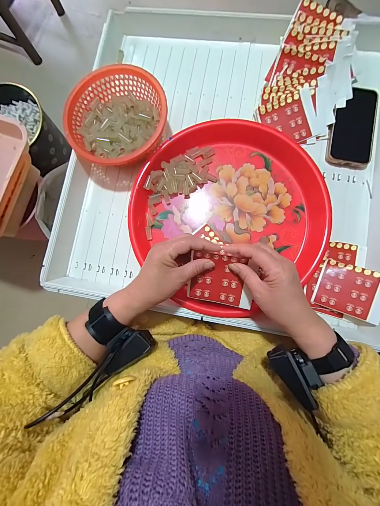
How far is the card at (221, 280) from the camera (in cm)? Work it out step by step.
Opposite edges: (187, 285), (243, 291)
Actual span ≈ 8.4 cm
Apparent span = √((243 − 187)² + (291 − 285)²) = 56 px
Focal length ≈ 220 px
Distance = focal length × actual span / apparent span = 220 × 8.4 / 56 = 33.0 cm
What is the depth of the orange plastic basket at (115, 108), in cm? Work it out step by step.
Opposite edges: (63, 114), (167, 114)
Actual span ≈ 18.8 cm
Apparent span = 167 − 63 = 104 px
Distance = focal length × actual span / apparent span = 220 × 18.8 / 104 = 39.8 cm
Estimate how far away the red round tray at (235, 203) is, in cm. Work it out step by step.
Opposite edges: (127, 218), (331, 218)
Actual span ≈ 35.9 cm
Apparent span = 331 − 127 = 204 px
Distance = focal length × actual span / apparent span = 220 × 35.9 / 204 = 38.7 cm
